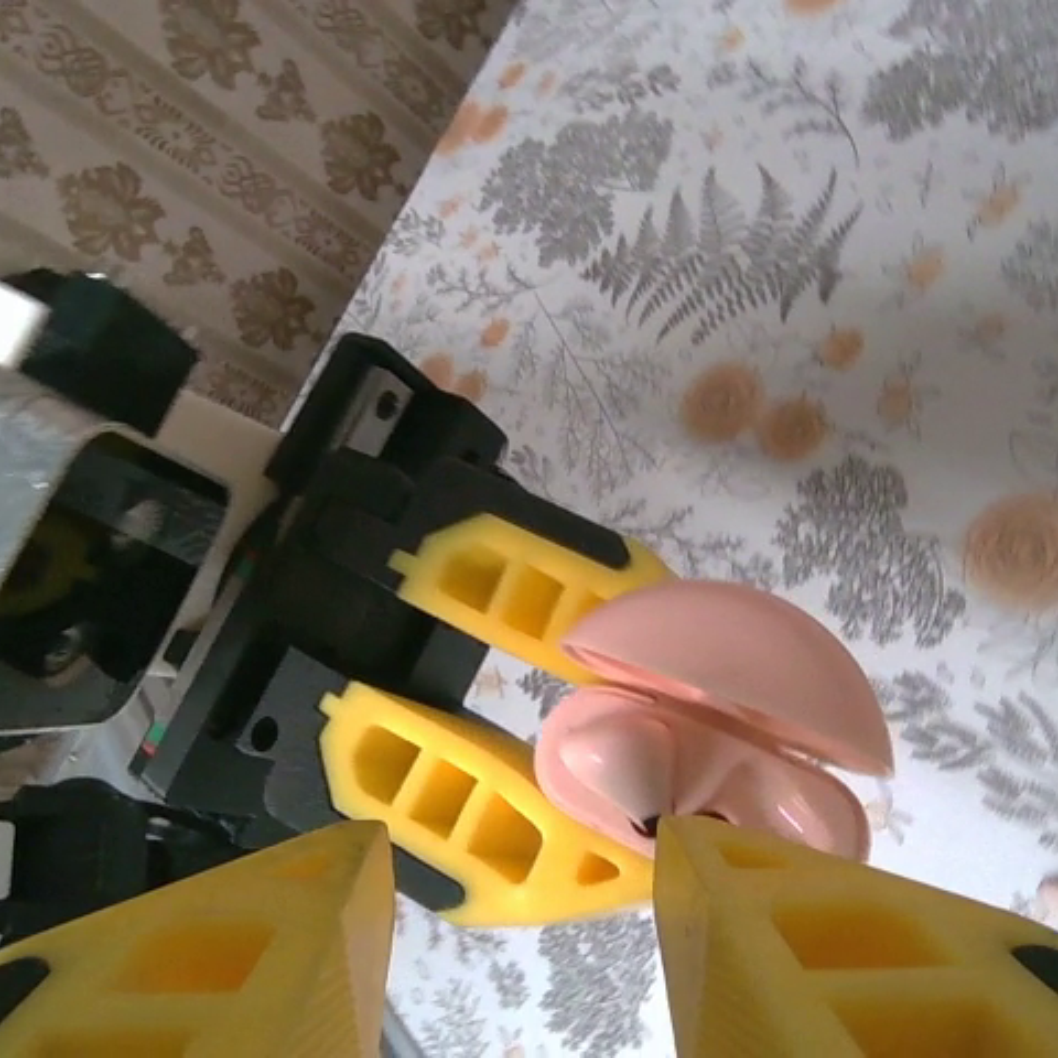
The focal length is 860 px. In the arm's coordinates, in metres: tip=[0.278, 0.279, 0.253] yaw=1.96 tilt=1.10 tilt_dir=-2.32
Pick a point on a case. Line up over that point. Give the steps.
Case: pixel (785, 812)
Where the gripper would land: (1034, 934)
Error right in the image ≈ 0.013 m (as if seen from straight overhead; perspective puts the point's pixel left of the landing spot)
Error up in the image ≈ 0.008 m
Image right, in the arm's axes = (cos(yaw), sin(yaw)) = (cos(1.96), sin(1.96)) = (-0.379, 0.925)
Image up, in the arm's axes = (-sin(yaw), cos(yaw)) = (-0.925, -0.379)
Move = error right × image right + error up × image up = 0.013 × (-0.379, 0.925) + 0.008 × (-0.925, -0.379) = (-0.012, 0.009) m
Target = tip + move = (0.278, 0.279) + (-0.012, 0.009) = (0.266, 0.288) m
Distance to move = √((-0.012)² + 0.009²) = 0.015 m
Lined up before moving (within 0.02 m)? 0.015 < 0.02, so yes
